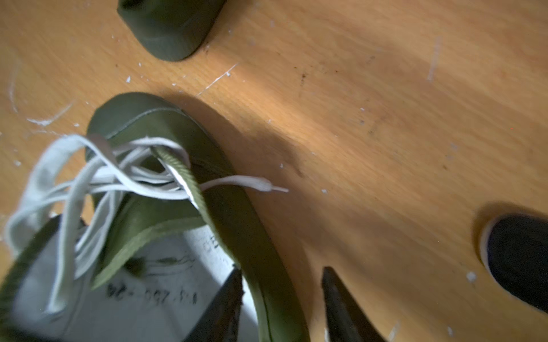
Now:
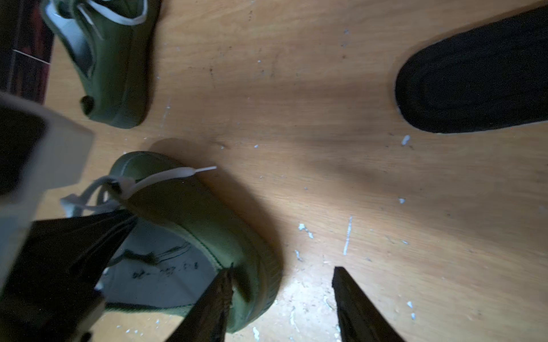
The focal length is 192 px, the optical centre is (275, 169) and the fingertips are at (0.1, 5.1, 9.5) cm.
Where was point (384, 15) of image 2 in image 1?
[489, 158]
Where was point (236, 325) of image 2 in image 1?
out of view
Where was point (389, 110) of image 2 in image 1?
[467, 242]
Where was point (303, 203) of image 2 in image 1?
[354, 283]
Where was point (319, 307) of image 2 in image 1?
out of view
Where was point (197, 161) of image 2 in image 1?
[240, 161]
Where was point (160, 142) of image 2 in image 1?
[196, 104]
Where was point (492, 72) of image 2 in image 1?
out of view
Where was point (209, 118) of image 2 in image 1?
[277, 124]
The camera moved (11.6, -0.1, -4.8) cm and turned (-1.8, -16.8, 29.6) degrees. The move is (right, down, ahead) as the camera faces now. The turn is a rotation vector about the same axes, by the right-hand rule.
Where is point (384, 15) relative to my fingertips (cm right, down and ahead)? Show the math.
Same point in image 1: (489, 158)
Lens distortion: small
With the camera's turn undone = (489, 158) rotated by (1.8, 16.8, -29.6) degrees = (622, -37)
Parallax in x = 622 - 384 = 238 px
Pixels from centre = 622 - 275 = 347 px
Depth = (focal length * move right - pixels from centre * move ahead) / parallax = (192 * 11.6 - 347 * (-4.8)) / 238 = (2227.2 - (-1665.6)) / 238 = 3892.8 / 238 = 16.4 cm
Right of the camera ~ 9.3 cm
Down from the camera ~ -12.3 cm
From the fingertips = (right, down, depth) - fingertips = (9.3, -12.3, 16.4) - (0.1, 5.1, 9.5) = (9.2, -17.4, 6.9) cm
Between the fingers? no
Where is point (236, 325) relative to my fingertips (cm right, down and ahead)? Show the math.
Same point in image 1: out of view, so can't triangulate
Estimated depth ~ 15.0 cm
Right of the camera ~ -3.1 cm
Down from the camera ~ 11.4 cm
From the fingertips = (right, down, depth) - fingertips = (-3.1, 11.4, 15.0) - (0.1, 5.1, 9.5) = (-3.2, 6.3, 5.5) cm
Between the fingers? no
